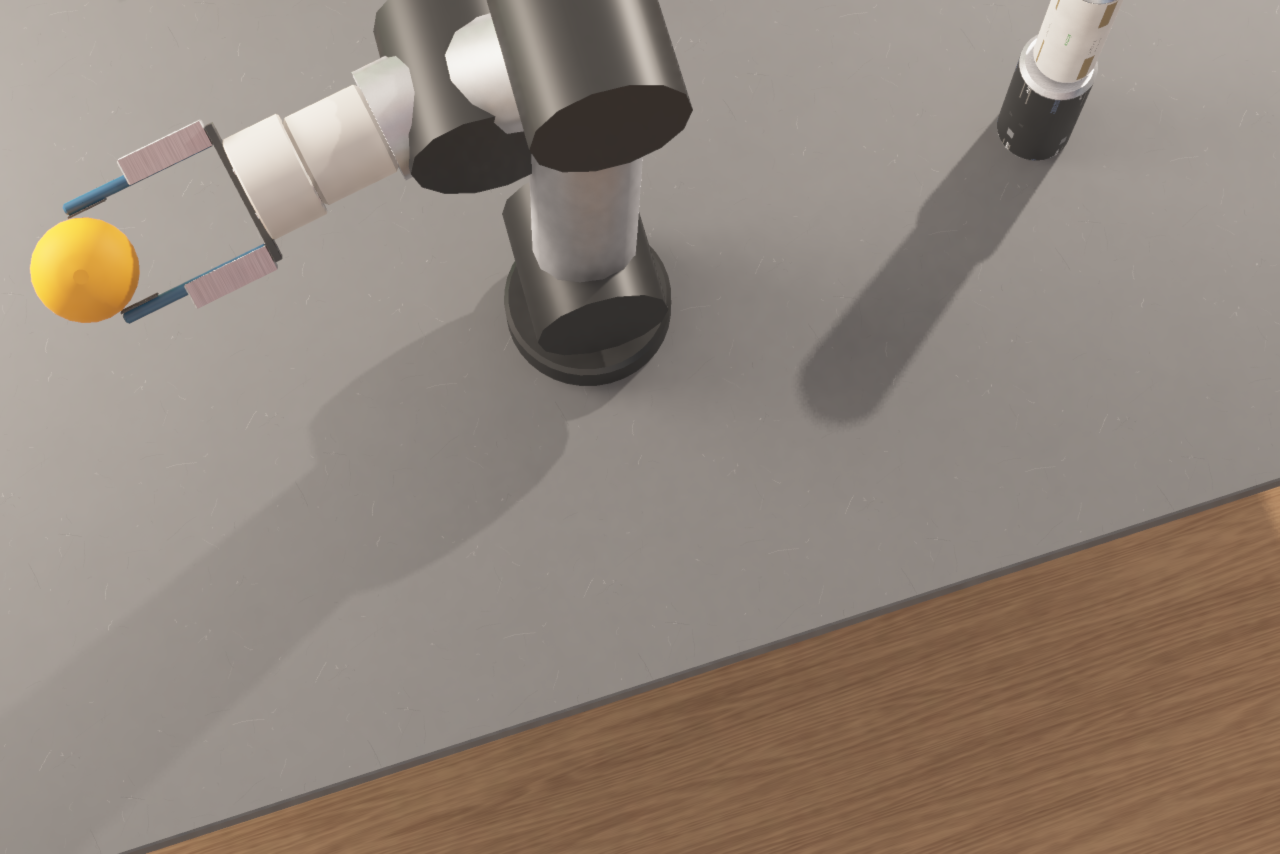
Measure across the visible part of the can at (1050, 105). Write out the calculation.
Real size ≈ 6.5 cm
Edges: (1009, 87), (1078, 117)
Size in the image = √((1078 − 1009)² + (117 − 87)²) = 75 px
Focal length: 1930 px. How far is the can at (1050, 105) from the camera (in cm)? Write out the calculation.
Depth = focal length × real size / size in the image = 1930 × 6.5 / 75 = 167.3 cm
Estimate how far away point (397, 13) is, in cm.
135.3
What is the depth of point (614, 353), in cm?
163.7
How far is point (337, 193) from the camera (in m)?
1.361
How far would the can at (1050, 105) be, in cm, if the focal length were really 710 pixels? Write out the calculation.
Depth = focal length × real size / size in the image = 710 × 6.5 / 75 = 61.5 cm
